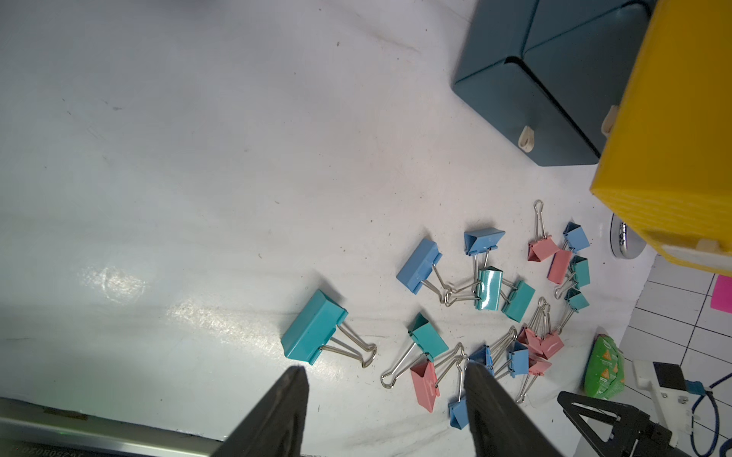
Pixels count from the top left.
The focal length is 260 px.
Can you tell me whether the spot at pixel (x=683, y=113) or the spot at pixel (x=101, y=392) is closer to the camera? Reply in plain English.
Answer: It's the spot at pixel (x=683, y=113).
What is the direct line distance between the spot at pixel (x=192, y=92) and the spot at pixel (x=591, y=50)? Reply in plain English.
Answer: That's roughly 266 millimeters.
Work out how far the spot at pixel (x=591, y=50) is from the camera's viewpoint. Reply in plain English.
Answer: 173 millimeters.
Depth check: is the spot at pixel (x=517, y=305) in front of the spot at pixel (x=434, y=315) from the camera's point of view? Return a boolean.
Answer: False
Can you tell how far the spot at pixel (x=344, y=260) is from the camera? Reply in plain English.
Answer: 238 millimeters from the camera.
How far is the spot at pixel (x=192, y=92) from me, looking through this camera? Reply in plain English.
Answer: Roughly 167 millimeters.
